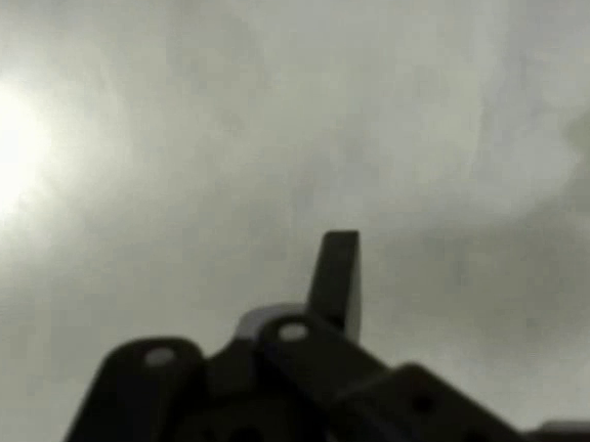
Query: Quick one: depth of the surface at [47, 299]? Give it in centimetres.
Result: 28.6
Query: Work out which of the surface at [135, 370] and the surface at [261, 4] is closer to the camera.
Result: surface at [135, 370]
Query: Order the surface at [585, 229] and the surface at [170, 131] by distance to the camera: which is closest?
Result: surface at [585, 229]
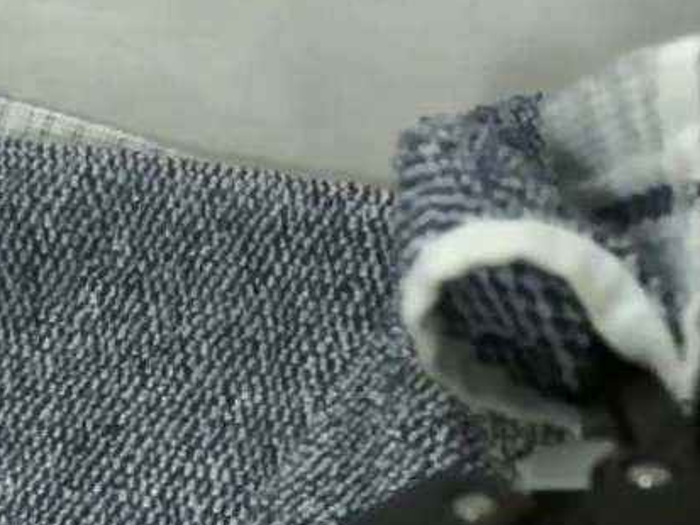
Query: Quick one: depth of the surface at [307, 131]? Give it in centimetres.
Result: 31.6
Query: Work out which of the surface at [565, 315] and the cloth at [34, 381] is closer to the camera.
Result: surface at [565, 315]
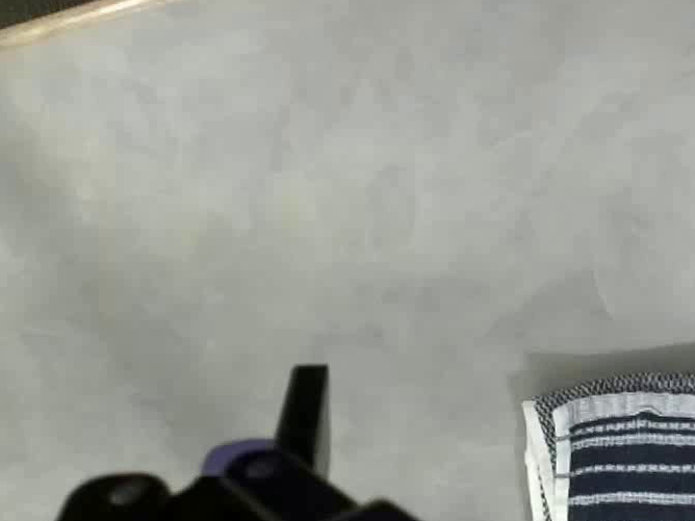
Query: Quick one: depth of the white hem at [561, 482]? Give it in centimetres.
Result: 43.5
